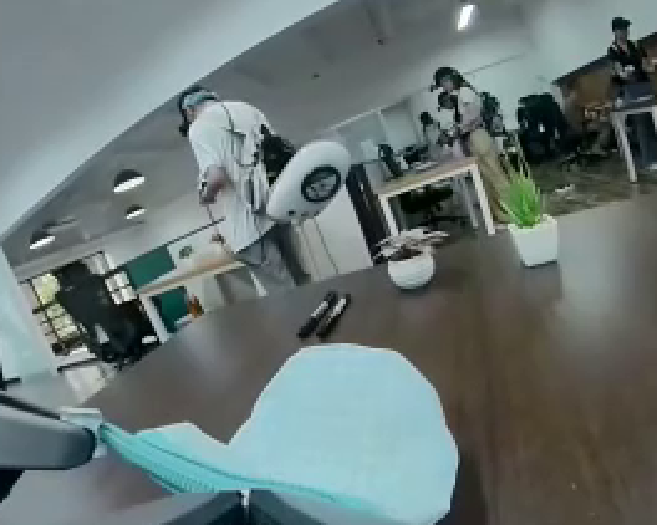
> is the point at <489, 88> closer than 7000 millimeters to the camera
yes
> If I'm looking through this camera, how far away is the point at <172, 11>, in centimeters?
266.9 centimeters
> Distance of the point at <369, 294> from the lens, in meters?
0.568 meters
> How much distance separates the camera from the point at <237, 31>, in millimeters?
2639 millimeters
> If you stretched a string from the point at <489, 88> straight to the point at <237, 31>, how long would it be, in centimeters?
390.0 centimeters
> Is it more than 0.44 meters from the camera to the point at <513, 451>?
no
